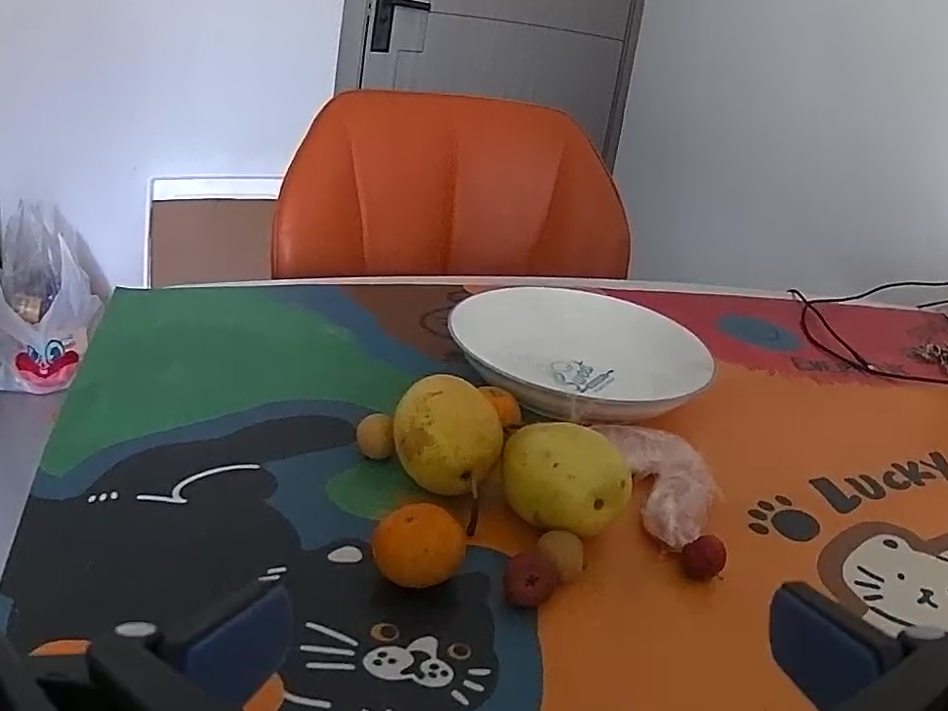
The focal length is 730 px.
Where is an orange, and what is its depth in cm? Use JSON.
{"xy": [420, 546], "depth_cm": 32.8}
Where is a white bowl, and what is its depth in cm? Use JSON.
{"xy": [577, 356], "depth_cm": 58.8}
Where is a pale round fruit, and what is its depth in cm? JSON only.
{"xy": [446, 427], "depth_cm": 38.5}
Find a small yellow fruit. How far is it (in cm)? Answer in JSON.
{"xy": [376, 431], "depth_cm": 42.6}
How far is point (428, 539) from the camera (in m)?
0.33
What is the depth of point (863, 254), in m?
1.27
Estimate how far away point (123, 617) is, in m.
0.29
